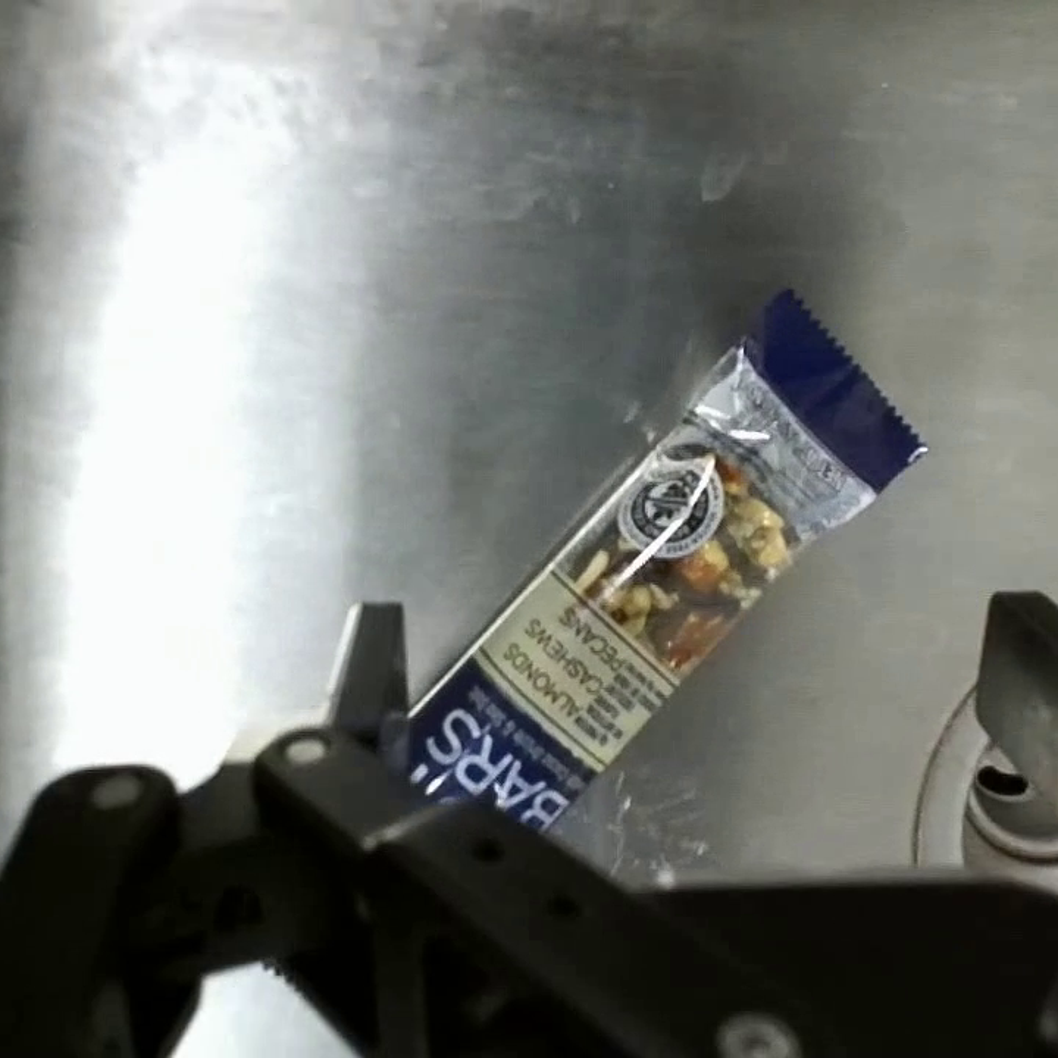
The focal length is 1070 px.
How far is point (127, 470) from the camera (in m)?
0.202
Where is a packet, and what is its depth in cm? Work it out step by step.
Location: (792, 443)
Edges: (585, 521), (712, 649)
Apparent size = √((712 - 585)² + (649 - 521)²) = 180 px
Actual size ≈ 3.5 cm
Distance from the camera = focal length · actual size / apparent size = 1070 · 3.5 / 180 = 20.8 cm
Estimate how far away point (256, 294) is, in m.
0.200
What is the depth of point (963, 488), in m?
0.227
